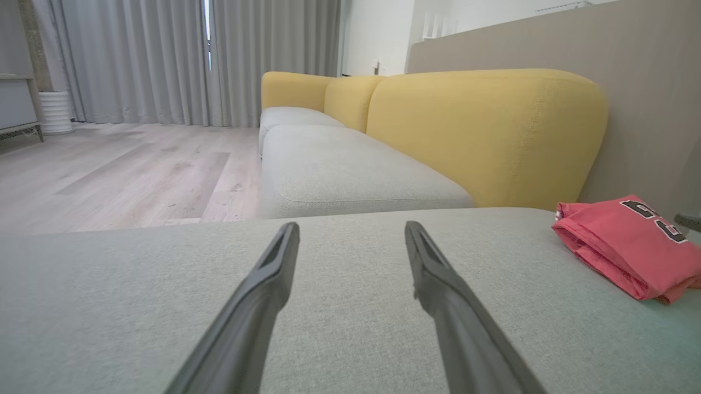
[request] Looking at this photo, is the white ribbed pot at <55, 112> or point <270, 133> farther from where the picture was taken?
[reply] white ribbed pot at <55, 112>
[request] how far away is the yellow backrest at <493, 126> from the camera in this shot
Use centimeters. Leave out the unit.
[reply] 71.9
[request] What depth does the camera see point <446, 33> at (centimeters)? Leave out the unit.
[reply] 166.5
[request] Can you tell how far point <639, 339> is from the camera (centimeters)? Leave out the unit.
[reply] 23.9
[request] Quick one: depth of point <409, 80> (centimeters)? Leave out the unit.
[reply] 119.7
[request] If you measured straight from point <125, 276> to the yellow backrest at <493, 126> with a ruler, what would you get (centimeters)? Leave out the unit.
[reply] 82.0
